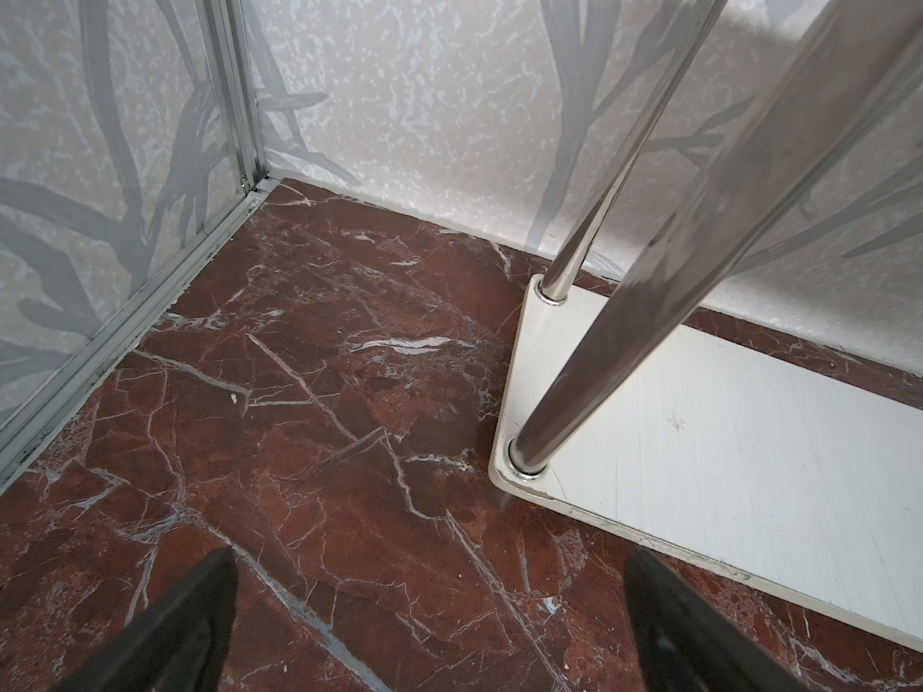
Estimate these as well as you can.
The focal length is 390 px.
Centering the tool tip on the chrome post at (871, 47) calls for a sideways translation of 9 centimeters right.
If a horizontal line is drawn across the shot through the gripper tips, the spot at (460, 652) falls below it.
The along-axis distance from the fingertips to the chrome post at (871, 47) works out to 4 centimeters.
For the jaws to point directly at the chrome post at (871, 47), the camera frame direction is up.
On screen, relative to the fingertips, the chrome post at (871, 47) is higher.
